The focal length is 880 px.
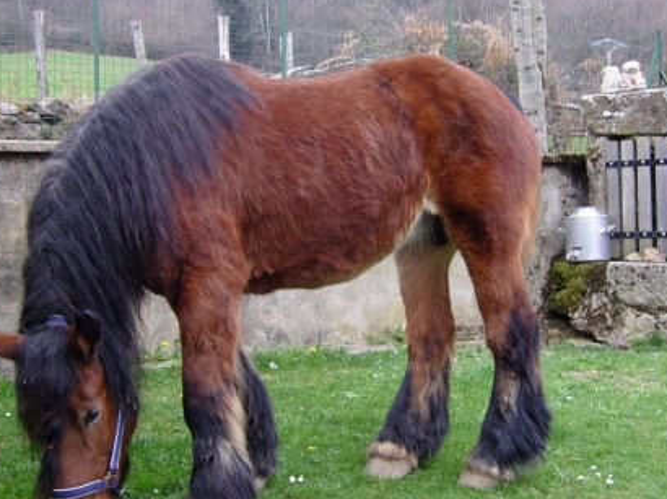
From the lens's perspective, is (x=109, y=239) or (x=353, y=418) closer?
(x=109, y=239)

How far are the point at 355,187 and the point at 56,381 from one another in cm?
170

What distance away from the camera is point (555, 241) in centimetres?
887

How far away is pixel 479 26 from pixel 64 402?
10.4m

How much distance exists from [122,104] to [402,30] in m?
9.37

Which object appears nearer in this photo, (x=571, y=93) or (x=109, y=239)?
(x=109, y=239)

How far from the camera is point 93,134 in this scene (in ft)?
12.3

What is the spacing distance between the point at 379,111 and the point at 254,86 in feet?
2.15

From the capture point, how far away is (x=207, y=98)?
404 cm

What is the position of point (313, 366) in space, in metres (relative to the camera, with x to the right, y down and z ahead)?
(-0.17, 0.94, 7.13)

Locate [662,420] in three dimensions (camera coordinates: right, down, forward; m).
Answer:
(2.07, 1.08, 5.65)

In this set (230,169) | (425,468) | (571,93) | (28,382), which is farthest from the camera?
(571,93)

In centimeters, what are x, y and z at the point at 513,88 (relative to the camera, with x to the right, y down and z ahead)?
(257, -230, 1270)

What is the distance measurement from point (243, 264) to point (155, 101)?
0.83 meters

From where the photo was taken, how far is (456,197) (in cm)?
457

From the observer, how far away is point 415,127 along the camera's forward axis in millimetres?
4565

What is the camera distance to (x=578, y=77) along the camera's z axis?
46.9ft

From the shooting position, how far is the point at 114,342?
3.59 metres

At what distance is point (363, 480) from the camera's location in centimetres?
465

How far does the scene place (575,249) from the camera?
8614mm

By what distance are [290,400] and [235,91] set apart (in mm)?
2625

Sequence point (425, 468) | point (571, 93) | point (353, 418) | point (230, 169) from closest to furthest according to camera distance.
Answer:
point (230, 169), point (425, 468), point (353, 418), point (571, 93)

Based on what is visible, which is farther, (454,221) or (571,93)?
(571,93)
